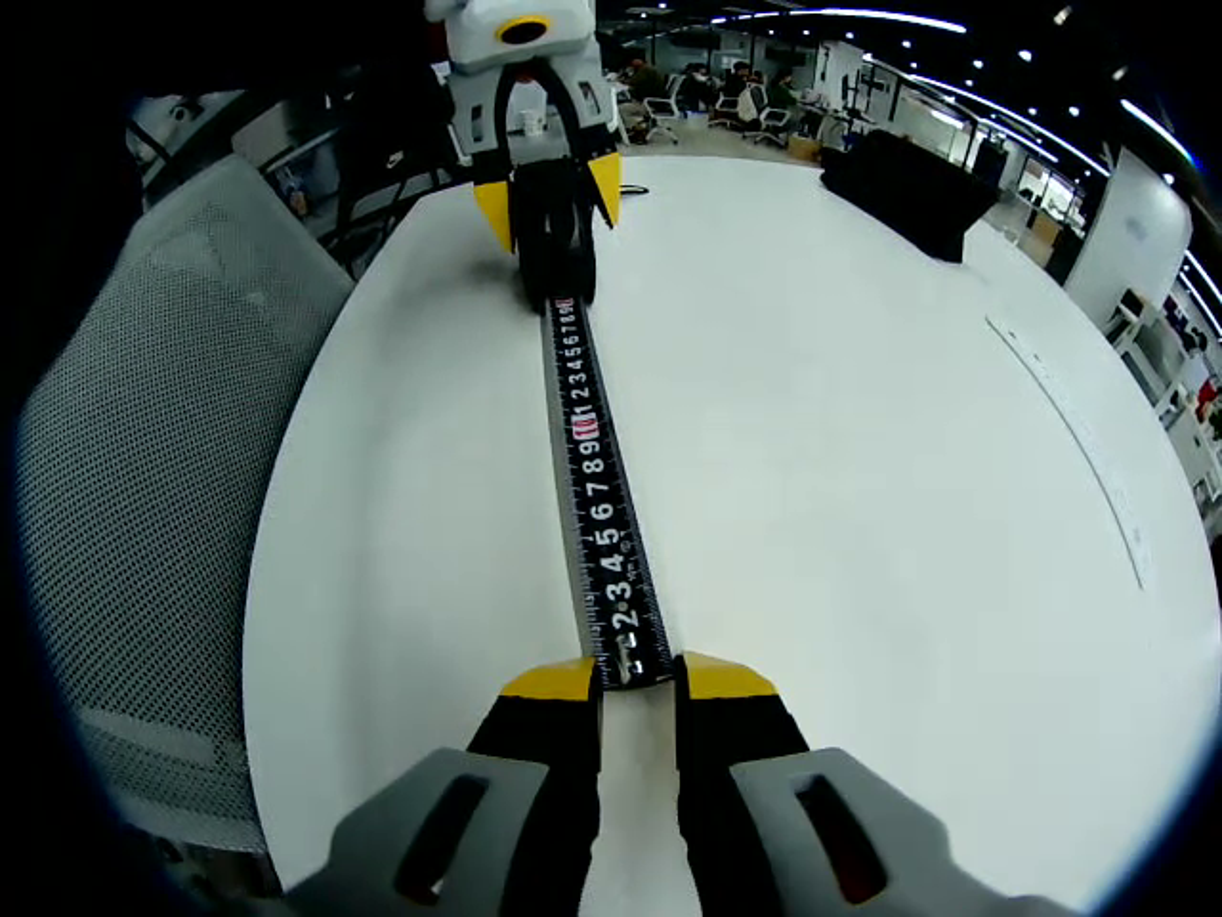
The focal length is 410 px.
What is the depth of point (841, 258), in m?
0.285
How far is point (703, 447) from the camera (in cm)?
17.4
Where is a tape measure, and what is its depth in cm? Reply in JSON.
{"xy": [608, 568], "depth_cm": 13.4}
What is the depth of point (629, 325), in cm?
22.2
